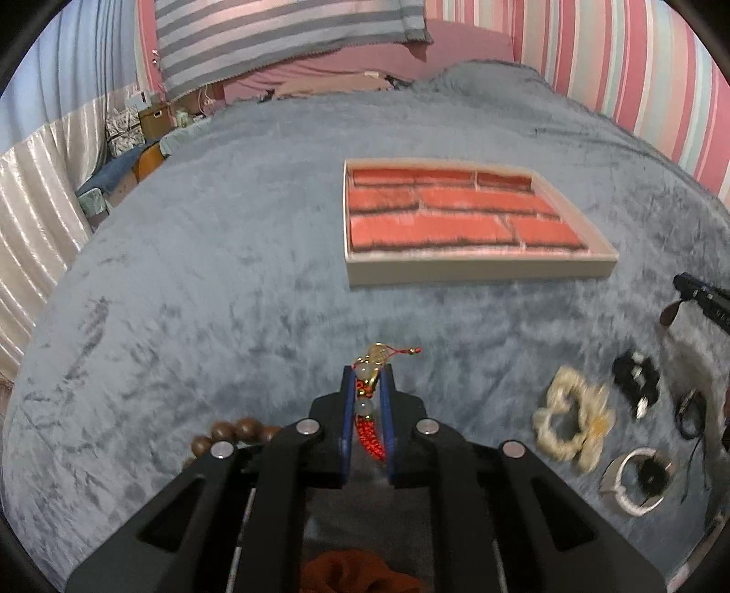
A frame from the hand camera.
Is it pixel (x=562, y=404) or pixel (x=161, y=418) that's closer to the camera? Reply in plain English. Looking at pixel (x=562, y=404) and pixel (x=161, y=418), what sits nearer the lens is pixel (x=562, y=404).
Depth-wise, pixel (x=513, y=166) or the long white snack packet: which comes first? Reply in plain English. There isn't a long white snack packet in this view.
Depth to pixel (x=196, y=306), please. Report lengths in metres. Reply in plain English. From the viewpoint of this photo, pixel (x=196, y=306) is 0.249 meters away.
